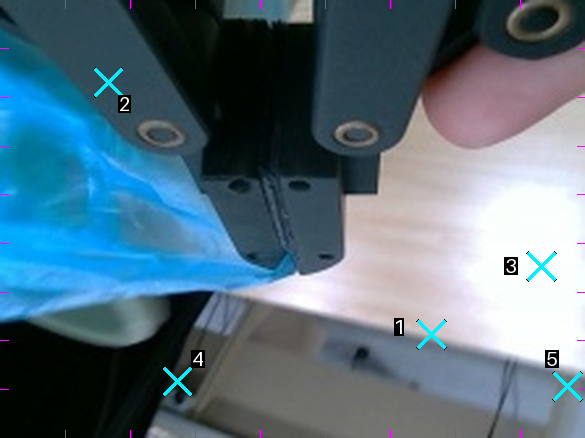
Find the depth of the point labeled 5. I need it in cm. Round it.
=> about 162 centimetres
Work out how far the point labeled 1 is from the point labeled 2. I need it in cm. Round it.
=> about 56 centimetres
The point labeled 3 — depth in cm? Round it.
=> about 40 centimetres
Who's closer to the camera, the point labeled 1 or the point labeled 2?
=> the point labeled 2
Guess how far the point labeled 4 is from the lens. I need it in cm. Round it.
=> about 210 centimetres
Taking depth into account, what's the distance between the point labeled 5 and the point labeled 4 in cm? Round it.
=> about 135 centimetres
